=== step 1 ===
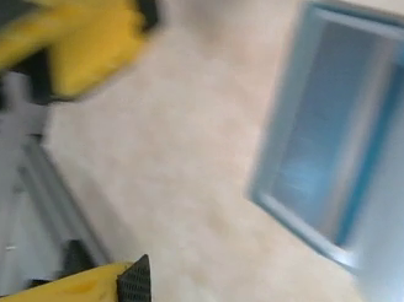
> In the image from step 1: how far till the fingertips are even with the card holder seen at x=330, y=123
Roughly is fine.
0.11 m
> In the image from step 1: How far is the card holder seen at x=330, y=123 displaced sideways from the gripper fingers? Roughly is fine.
Right: 0.02 m
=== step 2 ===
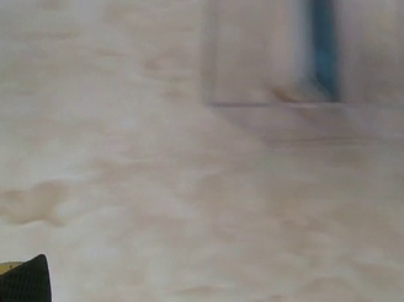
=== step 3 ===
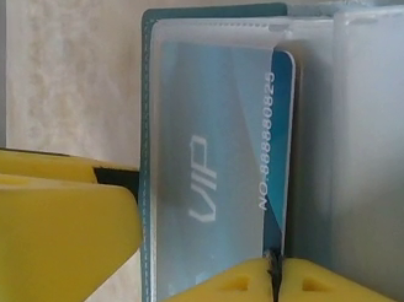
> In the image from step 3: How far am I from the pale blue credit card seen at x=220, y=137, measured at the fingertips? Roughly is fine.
0.04 m
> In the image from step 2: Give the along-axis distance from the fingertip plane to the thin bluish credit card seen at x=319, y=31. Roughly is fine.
0.17 m
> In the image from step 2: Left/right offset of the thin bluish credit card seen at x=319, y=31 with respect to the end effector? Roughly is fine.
Right: 0.02 m
